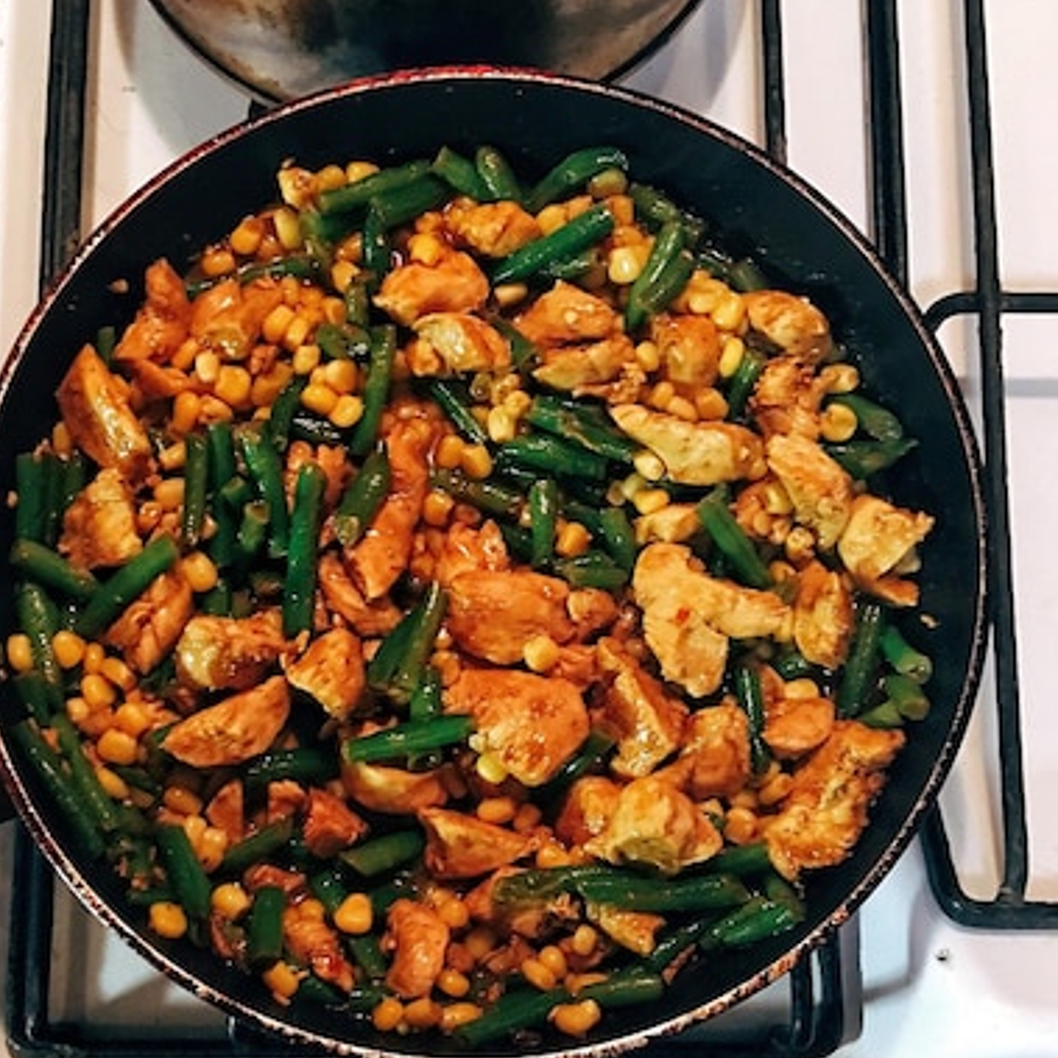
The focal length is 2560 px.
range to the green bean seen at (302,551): 73.9 centimetres.
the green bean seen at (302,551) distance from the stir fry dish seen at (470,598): 5.0 centimetres.
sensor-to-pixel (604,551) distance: 76.0 centimetres.
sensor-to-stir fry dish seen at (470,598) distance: 73.8 centimetres.
